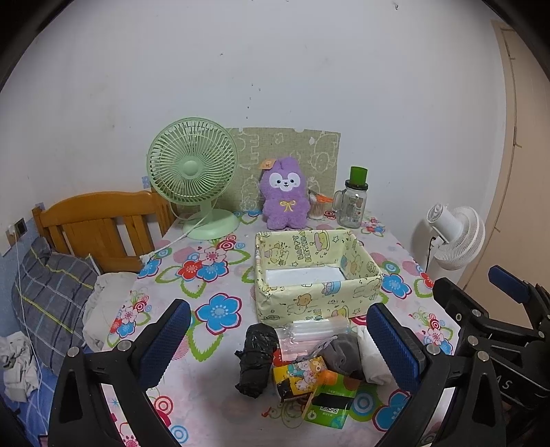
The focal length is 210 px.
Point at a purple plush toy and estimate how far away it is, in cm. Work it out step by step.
Pixel: (281, 183)
Endpoints: (264, 196), (305, 191)
Apparent span = sqrt((305 - 264)**2 + (196 - 191)**2) = 41 px
Actual span ~ 12.3 cm
Distance = focal length * actual span / apparent span = 210 * 12.3 / 41 = 63.0 cm
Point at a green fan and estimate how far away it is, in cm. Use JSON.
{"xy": [191, 159], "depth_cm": 40.8}
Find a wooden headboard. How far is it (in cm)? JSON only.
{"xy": [106, 207], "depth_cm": 61.4}
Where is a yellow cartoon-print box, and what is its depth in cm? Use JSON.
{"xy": [279, 306], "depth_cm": 29.1}
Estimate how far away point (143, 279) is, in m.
0.411
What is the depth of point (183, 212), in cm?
70.8
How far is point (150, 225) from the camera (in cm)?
71.0
